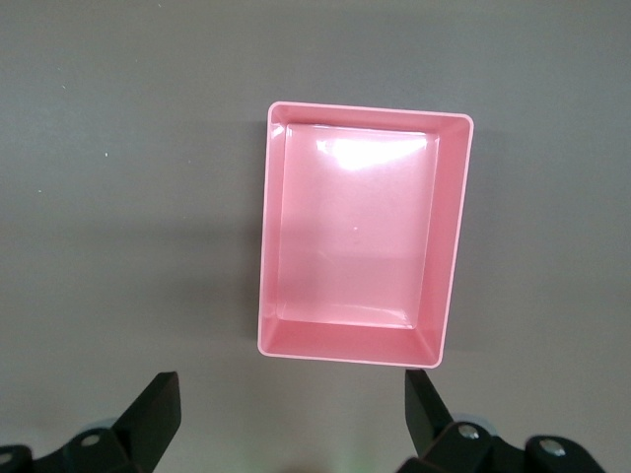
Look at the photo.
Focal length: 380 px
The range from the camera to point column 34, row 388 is 63.1 cm.
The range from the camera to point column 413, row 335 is 57.3 cm.
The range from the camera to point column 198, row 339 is 60.6 cm.
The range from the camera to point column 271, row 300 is 54.9 cm.
